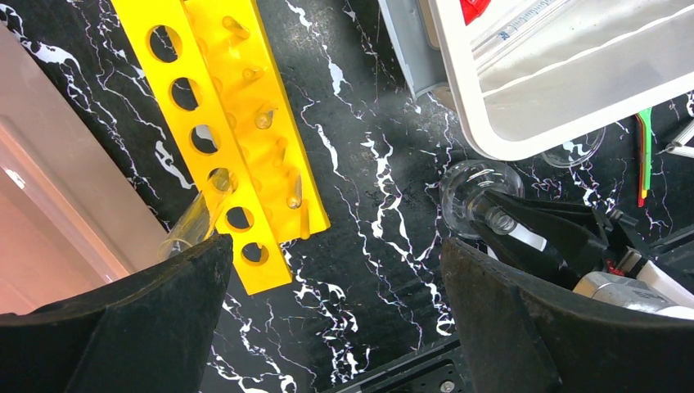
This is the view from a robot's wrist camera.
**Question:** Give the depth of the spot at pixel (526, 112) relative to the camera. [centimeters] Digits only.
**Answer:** 22.2

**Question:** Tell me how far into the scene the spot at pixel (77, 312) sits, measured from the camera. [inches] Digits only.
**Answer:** 2.7

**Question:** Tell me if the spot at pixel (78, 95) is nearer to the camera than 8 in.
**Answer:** Nope.

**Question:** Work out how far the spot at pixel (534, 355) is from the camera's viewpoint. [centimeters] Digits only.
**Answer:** 7.8

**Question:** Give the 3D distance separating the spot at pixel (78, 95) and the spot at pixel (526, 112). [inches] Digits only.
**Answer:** 14.2

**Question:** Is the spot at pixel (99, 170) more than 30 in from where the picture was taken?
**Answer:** Nope.

